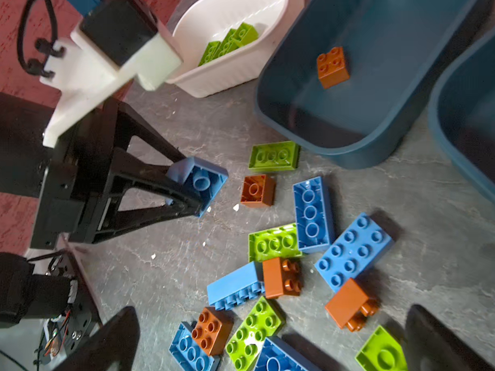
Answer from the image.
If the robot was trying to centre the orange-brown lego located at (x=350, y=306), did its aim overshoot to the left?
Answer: yes
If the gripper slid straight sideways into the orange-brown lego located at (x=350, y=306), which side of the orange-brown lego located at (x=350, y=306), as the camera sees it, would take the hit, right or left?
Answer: left
